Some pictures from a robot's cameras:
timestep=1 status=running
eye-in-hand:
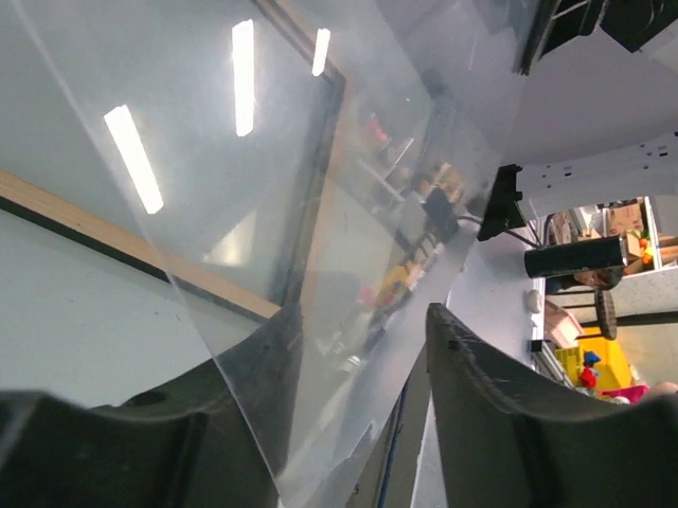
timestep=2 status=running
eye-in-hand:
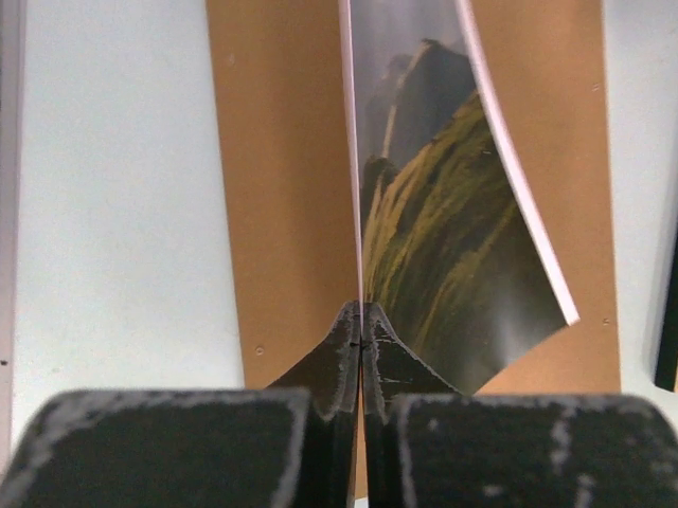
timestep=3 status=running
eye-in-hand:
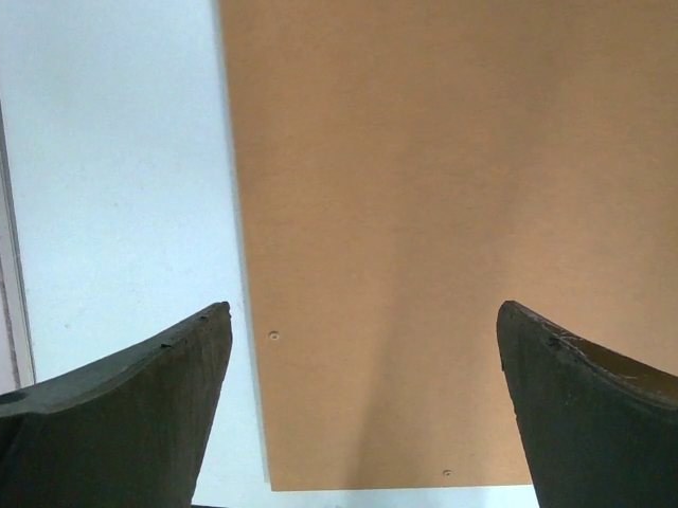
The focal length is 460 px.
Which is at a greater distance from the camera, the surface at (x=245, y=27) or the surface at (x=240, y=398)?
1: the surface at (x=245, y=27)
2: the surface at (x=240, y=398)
2

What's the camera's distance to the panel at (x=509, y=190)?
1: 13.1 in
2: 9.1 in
2

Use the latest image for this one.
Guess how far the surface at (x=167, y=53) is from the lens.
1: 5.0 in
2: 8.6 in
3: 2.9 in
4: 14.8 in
2

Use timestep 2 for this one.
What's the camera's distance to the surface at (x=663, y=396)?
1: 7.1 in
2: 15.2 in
2

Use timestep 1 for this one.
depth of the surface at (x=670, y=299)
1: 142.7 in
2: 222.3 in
1

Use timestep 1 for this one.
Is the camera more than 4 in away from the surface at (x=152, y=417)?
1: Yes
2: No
2

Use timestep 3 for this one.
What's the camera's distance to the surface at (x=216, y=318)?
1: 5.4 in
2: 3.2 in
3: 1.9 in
1

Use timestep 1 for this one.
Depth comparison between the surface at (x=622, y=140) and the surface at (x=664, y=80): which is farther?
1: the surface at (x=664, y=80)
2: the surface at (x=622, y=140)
2

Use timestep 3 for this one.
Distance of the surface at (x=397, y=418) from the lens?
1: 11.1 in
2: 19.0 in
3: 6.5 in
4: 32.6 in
1

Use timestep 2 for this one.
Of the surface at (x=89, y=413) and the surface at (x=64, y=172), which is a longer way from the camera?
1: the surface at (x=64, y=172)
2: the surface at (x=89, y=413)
1

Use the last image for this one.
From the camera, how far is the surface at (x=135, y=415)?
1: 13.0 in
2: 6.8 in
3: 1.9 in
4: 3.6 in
4

